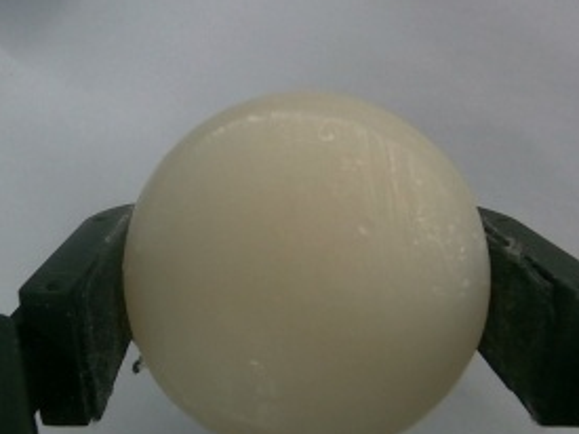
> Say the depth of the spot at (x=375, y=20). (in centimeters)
about 15.0 centimeters
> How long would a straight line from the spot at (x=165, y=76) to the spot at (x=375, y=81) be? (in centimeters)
about 6.9 centimeters
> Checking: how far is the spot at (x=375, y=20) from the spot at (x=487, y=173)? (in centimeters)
about 6.1 centimeters
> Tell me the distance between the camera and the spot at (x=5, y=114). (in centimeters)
about 15.2 centimeters
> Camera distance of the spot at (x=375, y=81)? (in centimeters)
about 14.8 centimeters
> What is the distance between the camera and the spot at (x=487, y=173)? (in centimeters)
about 14.5 centimeters
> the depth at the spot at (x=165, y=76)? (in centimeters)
about 15.1 centimeters
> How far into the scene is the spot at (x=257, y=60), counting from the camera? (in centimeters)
about 15.0 centimeters
